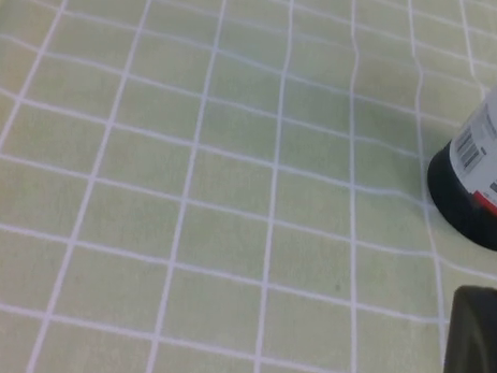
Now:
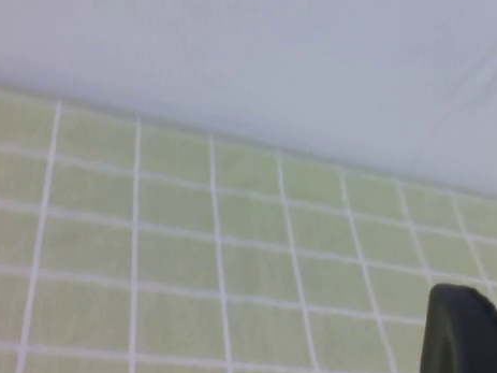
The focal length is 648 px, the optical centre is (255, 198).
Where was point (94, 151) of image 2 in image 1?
out of view
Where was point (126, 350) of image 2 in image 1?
[405, 7]
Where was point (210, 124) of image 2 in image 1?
out of view
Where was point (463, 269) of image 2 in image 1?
out of view
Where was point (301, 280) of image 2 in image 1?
out of view
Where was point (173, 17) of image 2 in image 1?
out of view
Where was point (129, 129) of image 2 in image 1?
out of view
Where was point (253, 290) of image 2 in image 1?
out of view
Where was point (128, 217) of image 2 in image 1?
out of view
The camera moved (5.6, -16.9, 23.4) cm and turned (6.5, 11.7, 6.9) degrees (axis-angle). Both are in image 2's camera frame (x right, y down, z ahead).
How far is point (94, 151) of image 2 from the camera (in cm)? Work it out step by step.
In image 1: out of view, so can't triangulate
Depth by eye ≈ 39.0 cm
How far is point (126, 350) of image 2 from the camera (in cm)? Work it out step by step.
In image 1: (405, 7)
Lens distortion: small
Corrected for the turn = (405, 7) rotated by (-6.5, -11.7, -6.9) degrees = (250, 80)
Disparity in y = 80 - 350 = -270 px
Pixels from centre = 80 - 198 = -118 px
Depth = (focal length * move down - pixels from centre * move ahead) / disparity = (648 * (-16.9) - (-118) * 23.4) / (-270) = (-10951.2 - (-2761.2)) / (-270) = -8190 / (-270) = 30.3 cm
